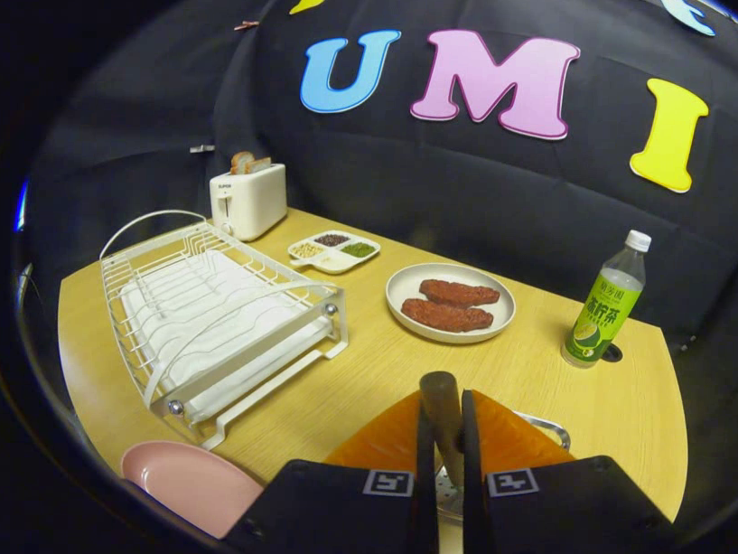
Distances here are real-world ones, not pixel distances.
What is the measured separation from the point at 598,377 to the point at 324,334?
1.170 ft

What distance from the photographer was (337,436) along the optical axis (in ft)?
0.768

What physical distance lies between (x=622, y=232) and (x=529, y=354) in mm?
408

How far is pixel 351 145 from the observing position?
2.252 ft

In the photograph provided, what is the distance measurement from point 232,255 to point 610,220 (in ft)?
2.576

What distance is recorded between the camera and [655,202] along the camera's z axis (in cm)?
37.6

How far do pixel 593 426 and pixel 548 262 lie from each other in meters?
0.448

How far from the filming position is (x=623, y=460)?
0.154 metres

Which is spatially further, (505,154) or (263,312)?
(505,154)

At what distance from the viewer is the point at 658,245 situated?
1.328 feet

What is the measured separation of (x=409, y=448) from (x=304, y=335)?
10.92 inches

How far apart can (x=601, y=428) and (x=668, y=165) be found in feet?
1.982

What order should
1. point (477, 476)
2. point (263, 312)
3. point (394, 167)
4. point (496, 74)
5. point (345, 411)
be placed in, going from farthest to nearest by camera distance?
point (394, 167) > point (496, 74) > point (263, 312) > point (345, 411) > point (477, 476)

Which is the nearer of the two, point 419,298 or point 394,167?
point 419,298

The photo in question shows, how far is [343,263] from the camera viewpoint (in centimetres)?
52.8

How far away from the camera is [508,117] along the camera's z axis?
1.548 feet

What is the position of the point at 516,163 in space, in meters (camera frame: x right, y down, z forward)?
(0.287, -0.273, 0.508)

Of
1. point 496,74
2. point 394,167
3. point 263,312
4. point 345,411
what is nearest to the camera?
point 345,411

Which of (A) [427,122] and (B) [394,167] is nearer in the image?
(A) [427,122]

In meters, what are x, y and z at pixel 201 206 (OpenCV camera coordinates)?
(-0.719, -0.316, 1.053)

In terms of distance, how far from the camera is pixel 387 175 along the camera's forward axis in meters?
0.673

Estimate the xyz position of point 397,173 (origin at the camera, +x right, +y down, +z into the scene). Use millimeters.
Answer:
(55, -277, 658)

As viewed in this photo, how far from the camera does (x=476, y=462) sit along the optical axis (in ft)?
0.241
